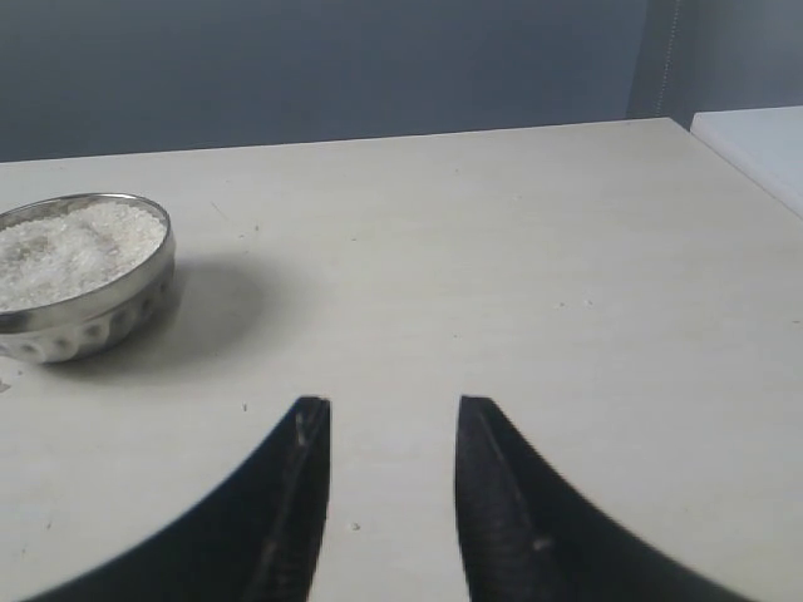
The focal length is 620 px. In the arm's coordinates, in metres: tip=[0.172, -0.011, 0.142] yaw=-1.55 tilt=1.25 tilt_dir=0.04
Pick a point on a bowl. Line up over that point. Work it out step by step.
Bowl: at (70, 329)
Where the gripper would land: below the picture
Offset right in the picture ≈ -0.190 m
Offset up in the picture ≈ 0.181 m
Picture right, in the arm's axes = (cos(yaw), sin(yaw)) = (cos(-1.55), sin(-1.55)) = (0.021, -1.000)
Picture up, in the arm's axes = (-sin(yaw), cos(yaw)) = (1.000, 0.021)
Move = offset right × picture right + offset up × picture up = -0.190 × (0.021, -1.000) + 0.181 × (1.000, 0.021) = (0.177, 0.194) m
Target = tip + move = (0.172, -0.011) + (0.177, 0.194) = (0.349, 0.183) m
Distance to move = √(0.177² + 0.194²) = 0.263 m
Lined up already (within 0.02 m)? 0.263 ≥ 0.02, so no
